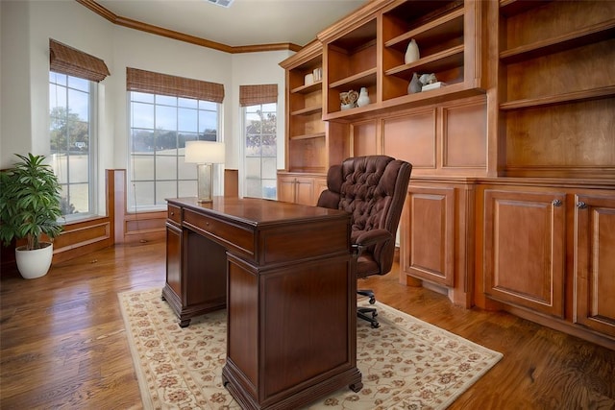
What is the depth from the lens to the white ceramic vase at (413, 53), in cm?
309.0
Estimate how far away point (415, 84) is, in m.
3.10
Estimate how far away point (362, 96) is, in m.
3.71
